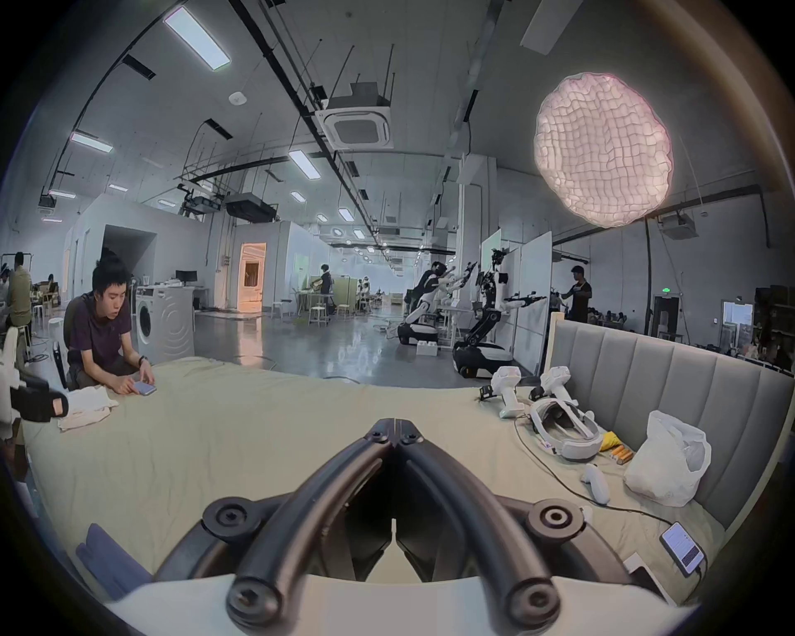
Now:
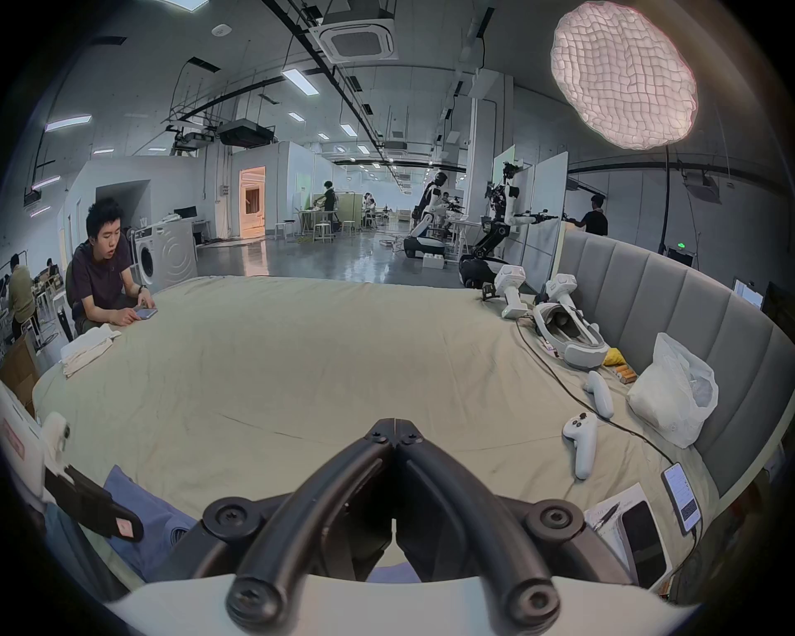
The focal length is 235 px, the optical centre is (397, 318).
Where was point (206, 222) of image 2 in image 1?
[206, 290]
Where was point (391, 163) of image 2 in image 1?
[385, 247]
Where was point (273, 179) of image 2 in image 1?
[272, 256]
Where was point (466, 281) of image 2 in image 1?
[460, 368]
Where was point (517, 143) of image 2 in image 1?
[502, 223]
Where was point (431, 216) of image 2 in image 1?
[426, 305]
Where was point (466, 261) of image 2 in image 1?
[459, 349]
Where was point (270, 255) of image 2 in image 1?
[265, 334]
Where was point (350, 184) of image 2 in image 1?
[345, 266]
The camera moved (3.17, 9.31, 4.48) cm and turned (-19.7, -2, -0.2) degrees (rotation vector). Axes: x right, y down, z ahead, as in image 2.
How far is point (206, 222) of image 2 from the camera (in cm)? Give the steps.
Same point in image 1: (206, 290)
Lens distortion: too large to triangulate
Estimated depth ~ 504.7 cm
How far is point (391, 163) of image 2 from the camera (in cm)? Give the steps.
Same point in image 1: (385, 247)
Lens distortion: too large to triangulate
Estimated depth ~ 582.8 cm
